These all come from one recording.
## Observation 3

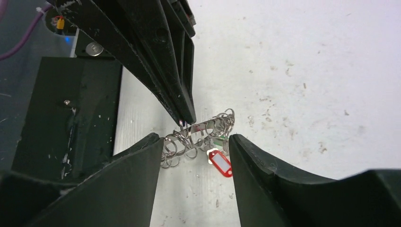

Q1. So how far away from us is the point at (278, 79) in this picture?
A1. It's about 399 mm away.

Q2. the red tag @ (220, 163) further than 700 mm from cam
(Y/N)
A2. N.

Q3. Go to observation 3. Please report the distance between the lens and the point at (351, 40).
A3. 464 mm, roughly.

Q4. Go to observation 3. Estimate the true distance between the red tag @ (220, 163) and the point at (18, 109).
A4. Approximately 329 mm.

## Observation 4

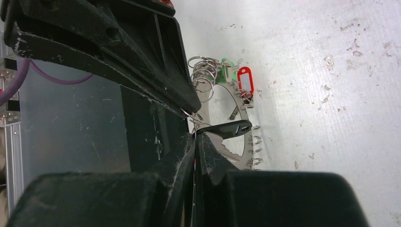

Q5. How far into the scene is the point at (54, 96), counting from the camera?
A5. I'd estimate 513 mm.

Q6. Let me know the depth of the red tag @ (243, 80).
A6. That's 316 mm.

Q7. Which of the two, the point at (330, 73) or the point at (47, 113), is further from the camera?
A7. The point at (47, 113) is the farther one.

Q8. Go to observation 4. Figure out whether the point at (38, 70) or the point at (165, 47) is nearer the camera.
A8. Should be the point at (165, 47).

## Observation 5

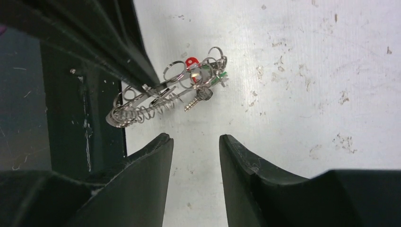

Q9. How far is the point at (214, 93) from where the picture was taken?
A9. I'd estimate 328 mm.

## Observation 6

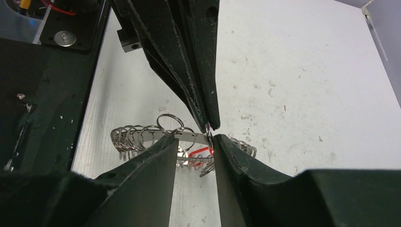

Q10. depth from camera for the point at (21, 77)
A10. 282 mm from the camera.

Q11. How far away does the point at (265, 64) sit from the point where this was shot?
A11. 434 mm.

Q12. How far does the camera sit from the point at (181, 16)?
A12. Approximately 118 mm.

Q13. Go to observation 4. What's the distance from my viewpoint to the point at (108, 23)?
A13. The camera is 118 mm from the point at (108, 23).

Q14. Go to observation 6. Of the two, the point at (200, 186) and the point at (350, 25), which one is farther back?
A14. The point at (350, 25), by depth.

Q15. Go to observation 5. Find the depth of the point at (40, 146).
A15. Maybe 355 mm.

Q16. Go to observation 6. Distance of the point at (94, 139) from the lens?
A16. 283 mm from the camera.

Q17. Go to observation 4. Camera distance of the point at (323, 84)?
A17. About 278 mm from the camera.

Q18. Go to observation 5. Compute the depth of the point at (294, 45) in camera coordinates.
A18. 316 mm or so.

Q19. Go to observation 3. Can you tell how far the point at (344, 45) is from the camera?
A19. Looks like 455 mm.

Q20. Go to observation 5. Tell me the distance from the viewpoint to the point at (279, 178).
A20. Around 70 mm.

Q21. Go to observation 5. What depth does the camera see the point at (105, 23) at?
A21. Roughly 113 mm from the viewpoint.

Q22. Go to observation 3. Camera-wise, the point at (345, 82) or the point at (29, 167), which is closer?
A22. The point at (29, 167) is closest.

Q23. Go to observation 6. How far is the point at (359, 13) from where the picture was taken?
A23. The point at (359, 13) sits about 636 mm away.

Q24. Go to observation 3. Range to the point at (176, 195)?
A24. It's 301 mm away.

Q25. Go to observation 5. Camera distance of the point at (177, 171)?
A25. That's 337 mm.

